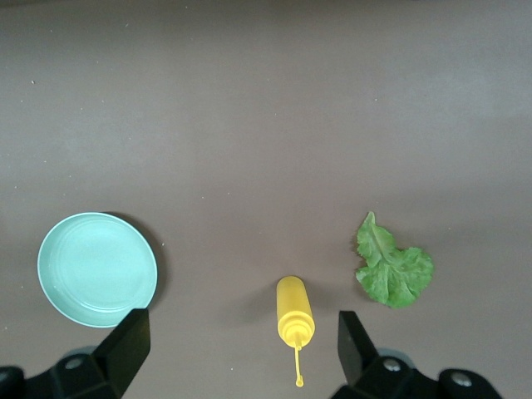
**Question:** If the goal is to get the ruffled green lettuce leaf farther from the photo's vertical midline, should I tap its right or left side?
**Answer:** left

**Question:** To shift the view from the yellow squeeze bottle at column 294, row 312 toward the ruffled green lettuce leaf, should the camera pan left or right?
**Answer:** right

